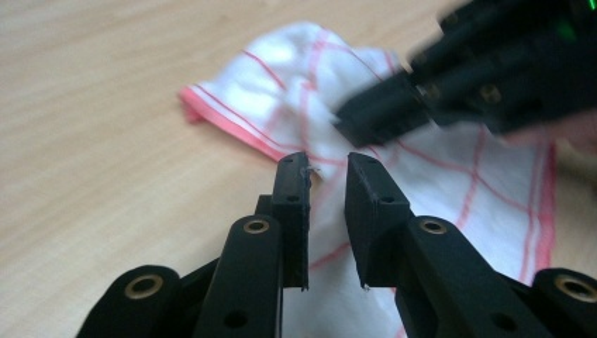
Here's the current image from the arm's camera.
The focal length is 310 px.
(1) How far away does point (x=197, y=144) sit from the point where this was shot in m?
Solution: 0.184 meters
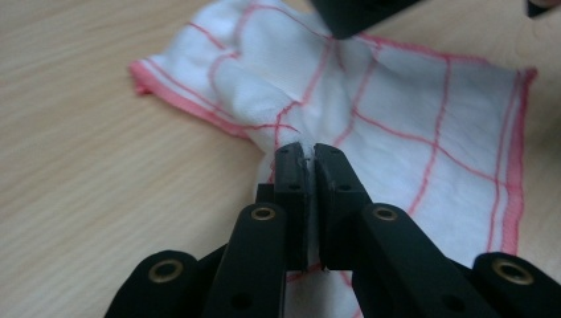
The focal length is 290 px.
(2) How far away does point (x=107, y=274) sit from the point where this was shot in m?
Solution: 0.124 meters
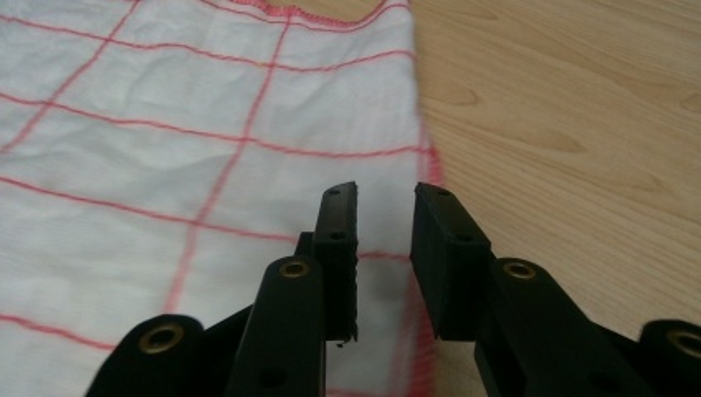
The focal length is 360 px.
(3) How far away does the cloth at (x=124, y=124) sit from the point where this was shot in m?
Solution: 0.160 meters
